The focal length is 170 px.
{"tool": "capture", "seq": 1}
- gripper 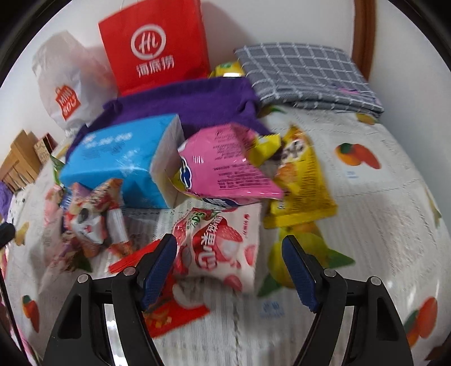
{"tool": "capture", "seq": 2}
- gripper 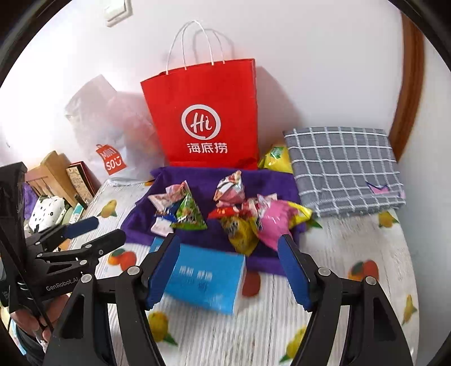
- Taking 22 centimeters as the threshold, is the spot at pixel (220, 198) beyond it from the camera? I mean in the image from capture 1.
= Nope
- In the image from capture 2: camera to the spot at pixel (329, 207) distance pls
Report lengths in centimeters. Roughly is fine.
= 30
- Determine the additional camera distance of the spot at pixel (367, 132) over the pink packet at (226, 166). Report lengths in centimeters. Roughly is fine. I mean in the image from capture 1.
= 11
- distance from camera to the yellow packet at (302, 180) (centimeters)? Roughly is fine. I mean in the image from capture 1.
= 12
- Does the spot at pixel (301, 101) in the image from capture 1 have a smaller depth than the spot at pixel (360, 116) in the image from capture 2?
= Yep
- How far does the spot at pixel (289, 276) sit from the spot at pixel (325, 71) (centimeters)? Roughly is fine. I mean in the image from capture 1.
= 44
